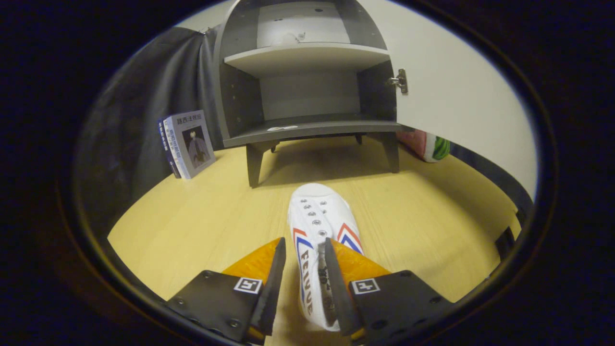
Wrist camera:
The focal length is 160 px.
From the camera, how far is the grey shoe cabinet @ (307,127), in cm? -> From the viewpoint of this photo, the grey shoe cabinet @ (307,127) is 24.9 cm away.
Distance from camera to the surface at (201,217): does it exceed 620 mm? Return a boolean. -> false
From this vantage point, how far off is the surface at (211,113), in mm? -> Measured from the camera, the surface at (211,113) is 657 mm away.
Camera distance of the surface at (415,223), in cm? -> The camera sees the surface at (415,223) at a depth of 19.4 cm.
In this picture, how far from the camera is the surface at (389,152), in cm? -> The surface at (389,152) is at a depth of 31.7 cm.
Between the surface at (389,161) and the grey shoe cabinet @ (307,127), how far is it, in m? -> The surface at (389,161) lies at a distance from the grey shoe cabinet @ (307,127) of about 0.206 m.
